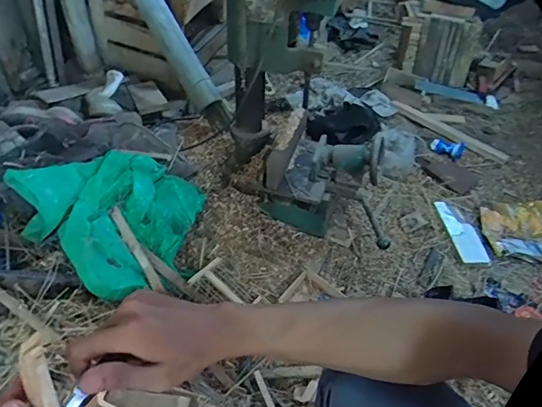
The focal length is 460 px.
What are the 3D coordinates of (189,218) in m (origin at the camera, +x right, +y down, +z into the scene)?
(-0.186, 0.035, 1.047)

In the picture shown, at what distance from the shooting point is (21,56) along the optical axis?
1.552 metres

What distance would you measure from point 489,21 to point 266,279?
67.42 inches

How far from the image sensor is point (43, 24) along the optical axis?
1512 mm

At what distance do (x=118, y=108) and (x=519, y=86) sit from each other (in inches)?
62.09

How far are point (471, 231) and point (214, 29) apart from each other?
1.174m

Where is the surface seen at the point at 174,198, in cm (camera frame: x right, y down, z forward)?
(-21.6, -1.1, 103.2)

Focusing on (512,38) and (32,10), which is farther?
(512,38)

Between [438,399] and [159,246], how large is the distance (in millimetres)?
692

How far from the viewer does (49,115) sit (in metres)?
1.309

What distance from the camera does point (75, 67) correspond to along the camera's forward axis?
159.2 centimetres

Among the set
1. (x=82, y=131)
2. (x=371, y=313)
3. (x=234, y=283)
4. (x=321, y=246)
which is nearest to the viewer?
(x=371, y=313)

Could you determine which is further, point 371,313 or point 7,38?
point 7,38

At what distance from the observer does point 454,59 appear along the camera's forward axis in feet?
6.241

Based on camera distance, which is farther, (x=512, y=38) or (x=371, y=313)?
(x=512, y=38)

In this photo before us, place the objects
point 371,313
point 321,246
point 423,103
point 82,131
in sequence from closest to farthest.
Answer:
point 371,313, point 321,246, point 82,131, point 423,103

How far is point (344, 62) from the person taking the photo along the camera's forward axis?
1902 mm

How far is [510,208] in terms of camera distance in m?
1.302

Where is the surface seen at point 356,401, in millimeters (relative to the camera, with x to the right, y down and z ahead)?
(81, 187, 425)

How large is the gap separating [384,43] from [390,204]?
1.130 meters

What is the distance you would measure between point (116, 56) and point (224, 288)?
1118 mm

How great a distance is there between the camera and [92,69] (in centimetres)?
157.4

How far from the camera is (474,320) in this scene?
39.6 centimetres
